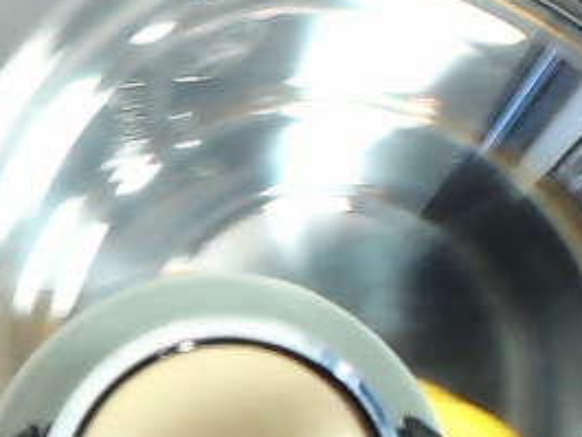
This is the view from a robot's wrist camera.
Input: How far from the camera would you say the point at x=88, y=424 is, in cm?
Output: 11.2
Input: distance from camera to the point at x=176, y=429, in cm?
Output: 11.2
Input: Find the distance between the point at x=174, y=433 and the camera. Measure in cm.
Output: 11.1
